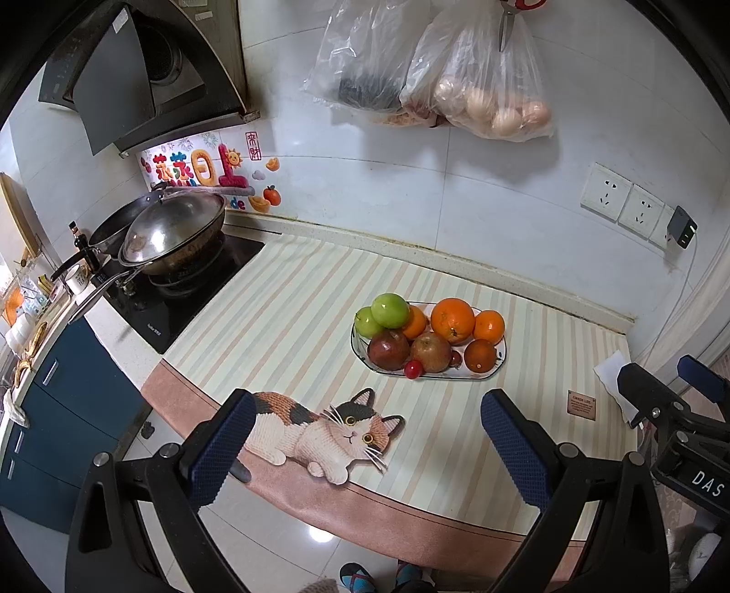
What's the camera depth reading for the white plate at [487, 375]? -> 41.7 cm
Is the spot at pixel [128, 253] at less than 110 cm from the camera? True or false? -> true
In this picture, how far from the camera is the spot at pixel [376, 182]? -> 54.0 cm
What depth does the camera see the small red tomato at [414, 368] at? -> 40.7 cm
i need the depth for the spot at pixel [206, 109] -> 42.3 cm
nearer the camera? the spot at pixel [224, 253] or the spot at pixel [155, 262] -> the spot at pixel [155, 262]
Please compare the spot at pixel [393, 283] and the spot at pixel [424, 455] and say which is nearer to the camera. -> the spot at pixel [424, 455]
